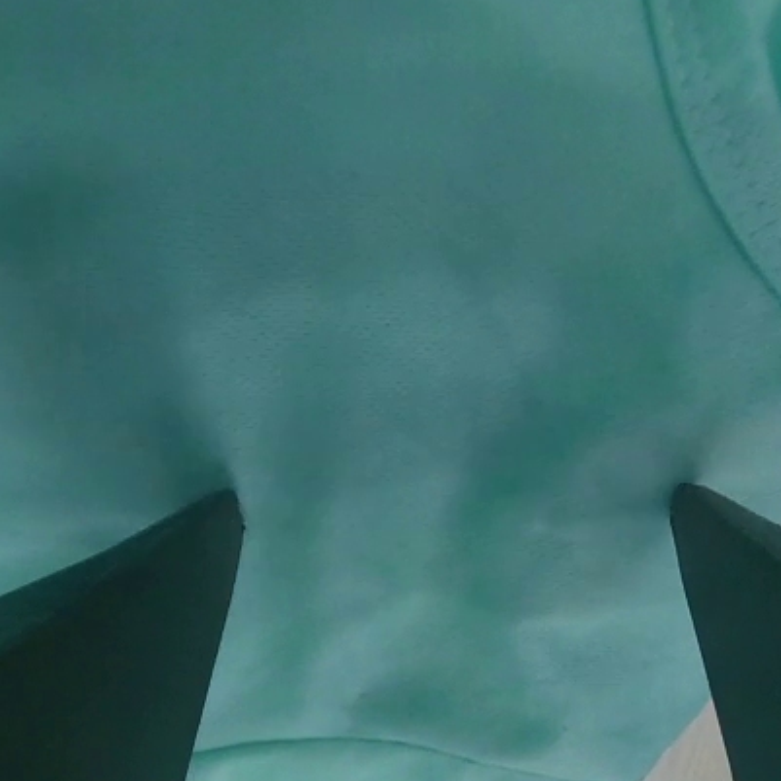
- pixel of the teal t-shirt: (421, 232)
- hem (x, y): (402, 744)
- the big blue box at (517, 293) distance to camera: Not in the image.
